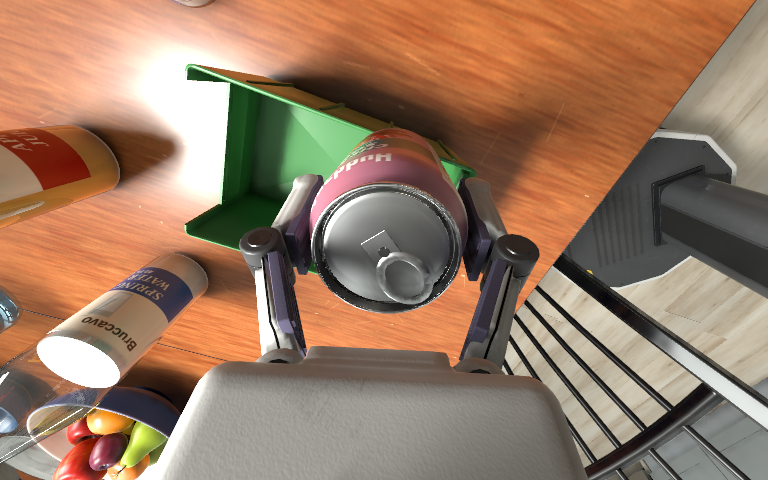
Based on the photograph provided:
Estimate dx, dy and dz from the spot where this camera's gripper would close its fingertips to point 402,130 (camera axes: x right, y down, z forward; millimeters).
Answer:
(8, -51, 32)

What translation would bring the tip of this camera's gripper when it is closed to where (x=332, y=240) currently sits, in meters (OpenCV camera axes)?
(-0.022, 0.015, -0.032)

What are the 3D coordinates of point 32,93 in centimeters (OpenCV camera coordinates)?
(-41.6, -17.3, 33.1)

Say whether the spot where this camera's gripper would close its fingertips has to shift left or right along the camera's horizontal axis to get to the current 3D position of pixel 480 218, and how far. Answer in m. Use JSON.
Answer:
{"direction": "right", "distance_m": 0.035}

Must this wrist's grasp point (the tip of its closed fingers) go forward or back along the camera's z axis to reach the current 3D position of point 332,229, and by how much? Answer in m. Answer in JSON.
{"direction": "back", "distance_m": 0.034}

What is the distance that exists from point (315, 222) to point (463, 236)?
56 millimetres

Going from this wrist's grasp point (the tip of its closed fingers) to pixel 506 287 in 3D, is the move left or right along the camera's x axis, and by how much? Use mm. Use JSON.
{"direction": "right", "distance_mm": 35}

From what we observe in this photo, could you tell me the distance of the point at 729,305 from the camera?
4.469ft

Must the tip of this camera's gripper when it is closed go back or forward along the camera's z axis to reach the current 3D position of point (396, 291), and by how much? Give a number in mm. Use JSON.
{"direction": "back", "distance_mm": 23}

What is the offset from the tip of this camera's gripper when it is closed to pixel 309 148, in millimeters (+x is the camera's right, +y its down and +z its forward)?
(-95, -97, 209)

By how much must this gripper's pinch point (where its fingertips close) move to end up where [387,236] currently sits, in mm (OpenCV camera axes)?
(-2, 14, -35)

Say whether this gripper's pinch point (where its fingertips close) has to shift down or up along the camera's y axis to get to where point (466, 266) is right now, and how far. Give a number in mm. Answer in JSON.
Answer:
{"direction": "down", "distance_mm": 26}

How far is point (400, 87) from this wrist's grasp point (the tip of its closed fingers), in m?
0.236

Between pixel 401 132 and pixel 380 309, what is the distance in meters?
0.100

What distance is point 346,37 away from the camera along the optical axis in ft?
0.961

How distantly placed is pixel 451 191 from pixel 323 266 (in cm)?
5.7

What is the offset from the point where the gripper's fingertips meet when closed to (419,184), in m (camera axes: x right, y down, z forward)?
(0.009, -0.004, -0.041)

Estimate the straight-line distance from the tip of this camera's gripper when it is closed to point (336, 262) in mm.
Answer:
42

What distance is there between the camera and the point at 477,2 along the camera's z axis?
275 mm

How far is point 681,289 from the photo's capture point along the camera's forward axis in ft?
4.361
